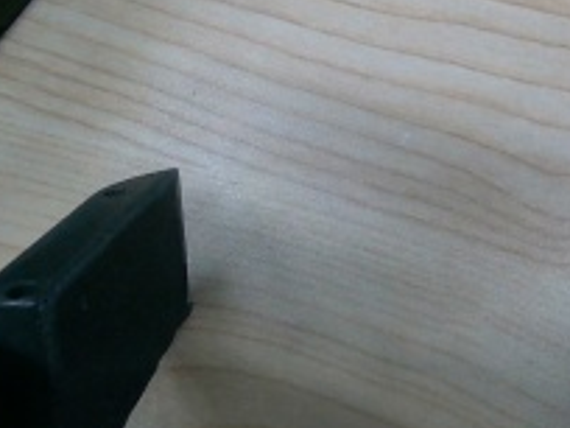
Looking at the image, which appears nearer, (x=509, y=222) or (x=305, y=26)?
(x=509, y=222)

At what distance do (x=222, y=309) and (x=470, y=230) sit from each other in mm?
44

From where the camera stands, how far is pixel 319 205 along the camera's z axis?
109mm

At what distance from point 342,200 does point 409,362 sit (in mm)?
30

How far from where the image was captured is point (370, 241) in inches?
4.11

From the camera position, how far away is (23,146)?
12.2 centimetres

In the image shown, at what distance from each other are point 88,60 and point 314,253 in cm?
6.4

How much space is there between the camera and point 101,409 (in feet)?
0.234

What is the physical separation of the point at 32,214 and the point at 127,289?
0.158ft

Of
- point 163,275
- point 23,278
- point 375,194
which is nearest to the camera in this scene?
point 23,278

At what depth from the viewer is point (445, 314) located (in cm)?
9.7

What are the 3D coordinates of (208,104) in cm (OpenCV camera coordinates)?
(-1.5, -2.1, 12.1)

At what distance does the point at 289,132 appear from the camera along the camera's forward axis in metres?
0.116

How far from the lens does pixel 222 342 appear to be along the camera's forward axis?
10.1 centimetres

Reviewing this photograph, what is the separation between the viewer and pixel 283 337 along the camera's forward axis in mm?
100

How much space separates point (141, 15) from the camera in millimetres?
133

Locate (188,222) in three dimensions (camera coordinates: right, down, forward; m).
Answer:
(-0.016, 0.001, 0.111)

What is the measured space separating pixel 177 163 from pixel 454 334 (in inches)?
2.30

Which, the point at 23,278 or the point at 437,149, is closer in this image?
the point at 23,278

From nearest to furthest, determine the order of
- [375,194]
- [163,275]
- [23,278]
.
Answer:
[23,278], [163,275], [375,194]

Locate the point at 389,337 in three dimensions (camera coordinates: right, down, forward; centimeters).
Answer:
(1.7, 2.0, 9.7)

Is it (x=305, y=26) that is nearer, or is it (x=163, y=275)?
(x=163, y=275)

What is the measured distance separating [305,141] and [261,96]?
0.045 feet
